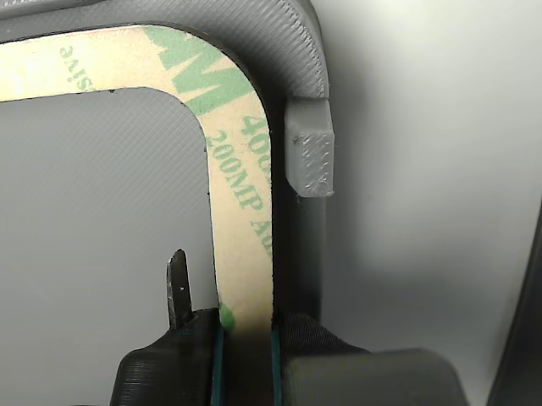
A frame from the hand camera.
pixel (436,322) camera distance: 206 millimetres
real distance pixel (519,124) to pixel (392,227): 55 millimetres
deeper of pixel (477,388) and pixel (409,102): Pixel (477,388)
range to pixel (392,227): 187 millimetres
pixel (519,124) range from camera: 169 millimetres
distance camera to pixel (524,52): 157 millimetres
